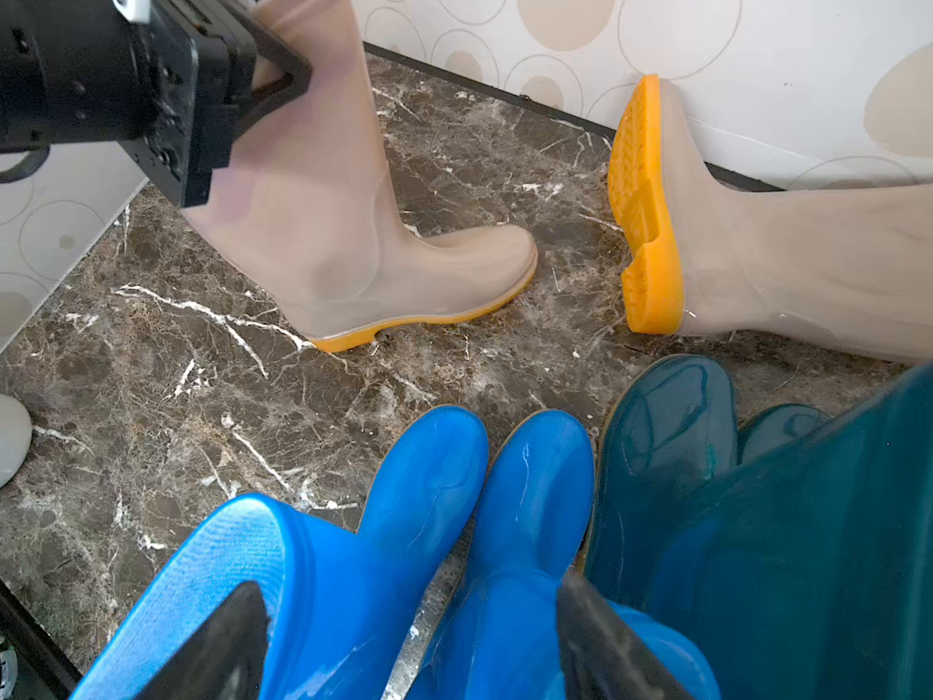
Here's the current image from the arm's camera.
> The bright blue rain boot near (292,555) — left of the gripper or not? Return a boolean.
true
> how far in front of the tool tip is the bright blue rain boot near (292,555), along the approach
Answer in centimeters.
The bright blue rain boot near (292,555): 1.9 centimeters.
